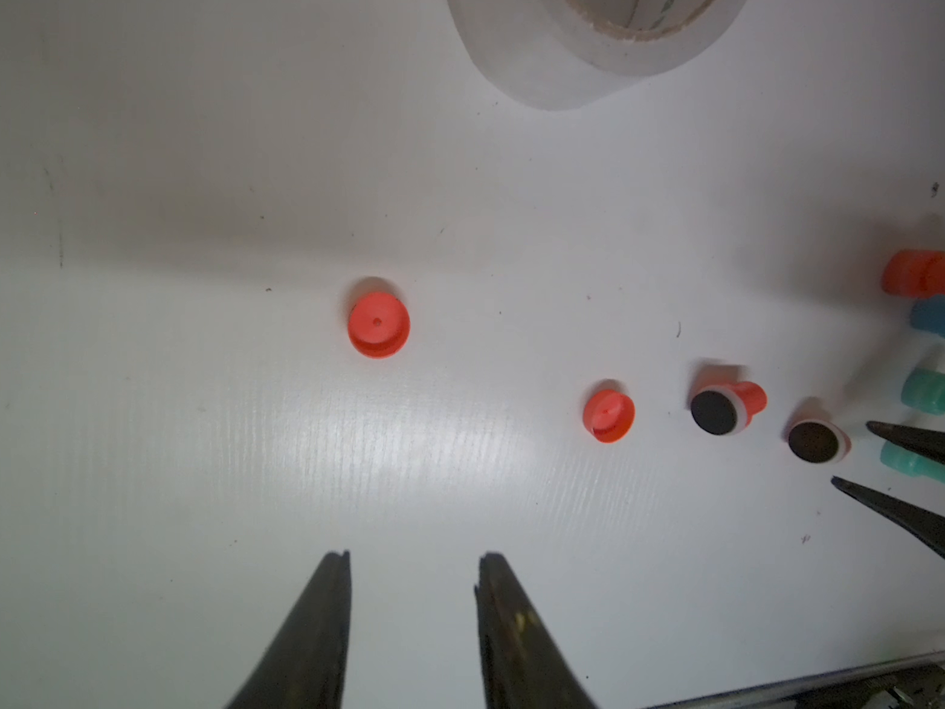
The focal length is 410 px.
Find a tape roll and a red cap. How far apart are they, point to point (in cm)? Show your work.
Tape roll: pixel (564, 42), depth ≈ 12.2 cm
Red cap: pixel (378, 320), depth ≈ 17.2 cm
Gap in the image plane ≈ 9.7 cm
Depth gap = 17.2 - 12.2 = 5.0 cm
Total distance = √(gap in the image plane² + depth gap²) = √(9.7² + 5.0²) = 10.9 cm
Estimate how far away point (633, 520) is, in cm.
24.5
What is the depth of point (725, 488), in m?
0.258
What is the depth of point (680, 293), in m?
0.210
